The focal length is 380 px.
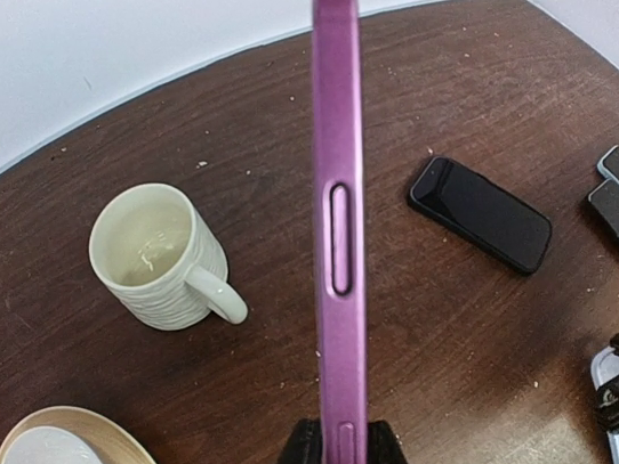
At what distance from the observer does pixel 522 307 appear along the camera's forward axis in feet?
1.031

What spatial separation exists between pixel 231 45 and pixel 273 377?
0.463 meters

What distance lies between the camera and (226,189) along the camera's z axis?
1.275 feet

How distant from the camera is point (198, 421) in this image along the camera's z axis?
27.8cm

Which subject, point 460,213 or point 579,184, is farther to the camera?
point 579,184

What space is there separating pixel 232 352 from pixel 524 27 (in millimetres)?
713

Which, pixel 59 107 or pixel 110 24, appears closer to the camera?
pixel 110 24

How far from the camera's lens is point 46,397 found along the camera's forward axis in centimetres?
28.3

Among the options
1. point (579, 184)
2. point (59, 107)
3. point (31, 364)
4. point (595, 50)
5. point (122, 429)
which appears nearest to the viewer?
point (122, 429)

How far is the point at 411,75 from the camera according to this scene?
476 mm

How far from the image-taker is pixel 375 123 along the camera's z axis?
0.430 m

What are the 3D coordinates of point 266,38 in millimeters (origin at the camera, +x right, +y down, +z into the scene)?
(-68, -293, 530)

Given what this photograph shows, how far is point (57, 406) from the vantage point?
0.253 meters

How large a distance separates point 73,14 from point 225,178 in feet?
0.976

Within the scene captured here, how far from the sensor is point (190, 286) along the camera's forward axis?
0.897ft

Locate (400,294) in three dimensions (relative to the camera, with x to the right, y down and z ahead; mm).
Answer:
(79, 55, 328)

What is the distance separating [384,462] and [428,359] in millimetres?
251

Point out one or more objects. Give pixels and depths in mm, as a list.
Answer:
- black phone (480, 213): 352 mm
- cream mug (159, 257): 340 mm
